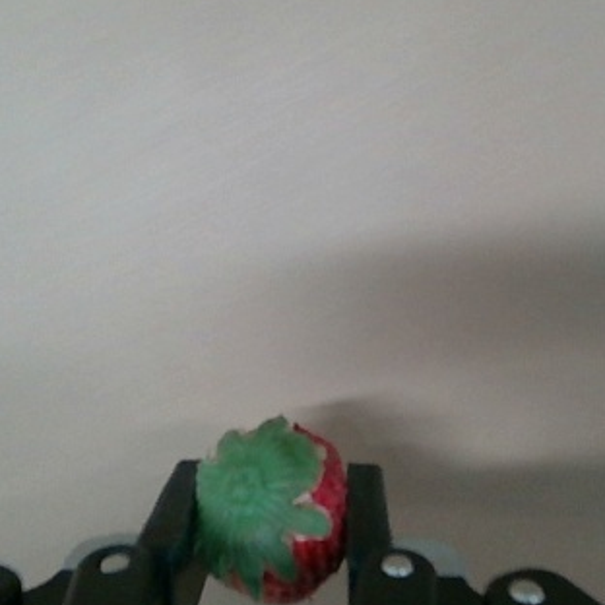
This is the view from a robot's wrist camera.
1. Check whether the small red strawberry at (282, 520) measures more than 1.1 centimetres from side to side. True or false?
True.
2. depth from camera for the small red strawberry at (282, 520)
13.5 centimetres.
